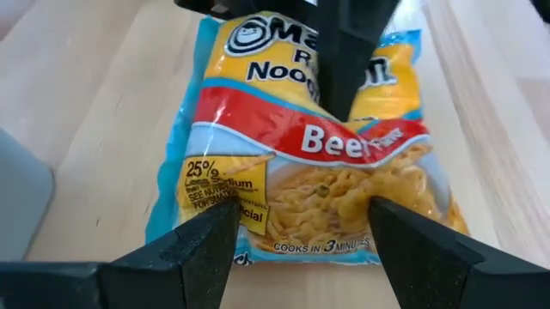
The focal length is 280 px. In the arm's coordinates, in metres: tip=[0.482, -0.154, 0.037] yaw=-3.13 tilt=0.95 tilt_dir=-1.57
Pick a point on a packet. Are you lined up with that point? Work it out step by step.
Packet: at (304, 164)
Spot straight below the gripper: (303, 206)
Offset right in the picture ≈ -0.001 m
Offset up in the picture ≈ 0.007 m
Picture right, in the arm's axes = (cos(yaw), sin(yaw)) = (cos(-3.13), sin(-3.13)) = (-1.000, -0.012)
Picture up, in the arm's axes = (-sin(yaw), cos(yaw)) = (0.012, -1.000)
Move = offset right × picture right + offset up × picture up = -0.001 × (-1.000, -0.012) + 0.007 × (0.012, -1.000) = (0.001, -0.007) m
Target = tip + move = (0.482, -0.154) + (0.001, -0.007) = (0.483, -0.161) m
Distance to move = √(0.001² + (-0.007)²) = 0.007 m
Lined up (within 0.02 m)? 0.007 < 0.02, so yes
